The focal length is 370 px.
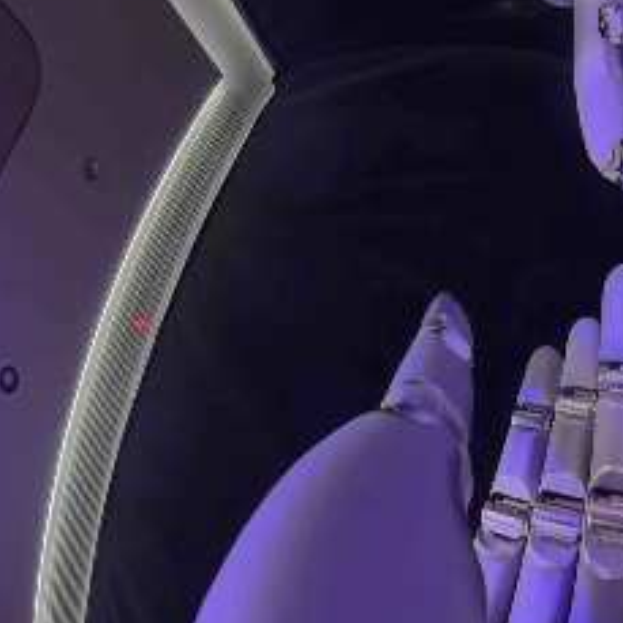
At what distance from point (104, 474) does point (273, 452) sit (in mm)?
814

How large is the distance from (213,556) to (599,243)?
38.85 inches

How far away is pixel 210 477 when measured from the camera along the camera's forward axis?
0.907 m

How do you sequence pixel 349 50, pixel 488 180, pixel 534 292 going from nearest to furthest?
pixel 534 292
pixel 488 180
pixel 349 50

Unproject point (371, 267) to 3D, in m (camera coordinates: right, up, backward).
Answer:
(0.130, 0.079, -0.840)

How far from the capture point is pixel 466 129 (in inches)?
33.09

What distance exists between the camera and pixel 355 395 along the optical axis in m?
0.733

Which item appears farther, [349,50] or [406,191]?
[349,50]

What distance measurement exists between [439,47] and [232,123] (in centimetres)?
81.5

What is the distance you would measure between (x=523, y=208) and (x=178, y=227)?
46.07 inches

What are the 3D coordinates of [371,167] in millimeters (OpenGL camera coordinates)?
(143, 309, -982)

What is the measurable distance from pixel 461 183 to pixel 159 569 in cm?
110.6

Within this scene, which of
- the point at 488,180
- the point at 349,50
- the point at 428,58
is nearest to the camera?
the point at 488,180

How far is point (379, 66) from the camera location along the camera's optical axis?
118.6cm

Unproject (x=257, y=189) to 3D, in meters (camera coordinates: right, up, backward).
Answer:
(-0.193, 0.333, -1.295)

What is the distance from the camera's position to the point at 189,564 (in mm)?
852

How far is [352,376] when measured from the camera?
755mm

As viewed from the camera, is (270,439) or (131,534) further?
(131,534)

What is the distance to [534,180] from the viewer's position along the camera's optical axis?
67.4 cm

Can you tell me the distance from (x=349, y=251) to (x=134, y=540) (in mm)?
937

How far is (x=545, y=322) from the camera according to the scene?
1.818ft

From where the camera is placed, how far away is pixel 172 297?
4.541 ft
